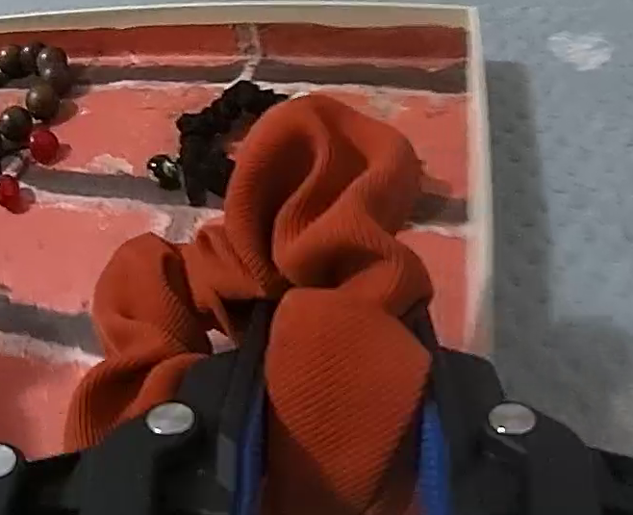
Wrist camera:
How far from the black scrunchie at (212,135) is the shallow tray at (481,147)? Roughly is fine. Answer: The real-world distance between the shallow tray at (481,147) and the black scrunchie at (212,135) is approximately 0.12 m.
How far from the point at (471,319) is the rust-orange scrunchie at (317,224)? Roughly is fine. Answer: The real-world distance between the rust-orange scrunchie at (317,224) and the point at (471,319) is approximately 0.12 m.
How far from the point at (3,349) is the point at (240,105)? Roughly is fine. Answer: The real-world distance between the point at (240,105) and the point at (3,349) is approximately 0.15 m.
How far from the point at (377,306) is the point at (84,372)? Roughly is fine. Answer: The real-world distance between the point at (84,372) and the point at (377,306) is approximately 0.16 m.
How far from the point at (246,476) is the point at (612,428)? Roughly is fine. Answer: The real-world distance between the point at (612,428) and the point at (246,476) is approximately 0.16 m.
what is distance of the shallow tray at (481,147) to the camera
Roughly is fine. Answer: The shallow tray at (481,147) lies at roughly 0.22 m from the camera.
